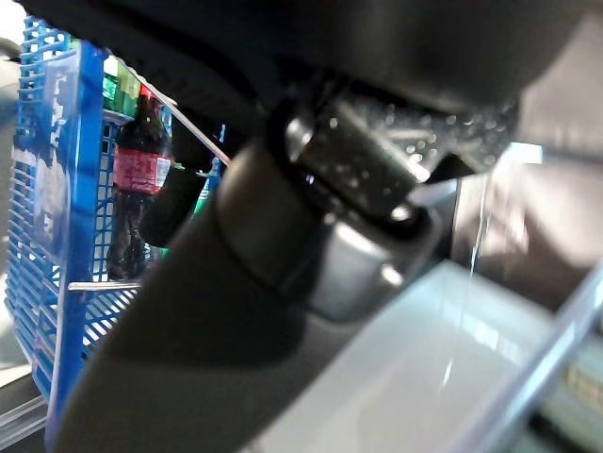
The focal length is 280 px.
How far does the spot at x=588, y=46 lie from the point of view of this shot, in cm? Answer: 64.9 centimetres
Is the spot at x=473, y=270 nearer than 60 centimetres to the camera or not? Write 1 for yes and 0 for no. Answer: 0
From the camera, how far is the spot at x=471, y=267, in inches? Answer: 38.7 inches
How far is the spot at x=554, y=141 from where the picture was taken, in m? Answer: 0.752 metres
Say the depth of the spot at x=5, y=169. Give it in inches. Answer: 16.1 inches
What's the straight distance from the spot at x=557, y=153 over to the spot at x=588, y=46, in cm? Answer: 25.4 centimetres
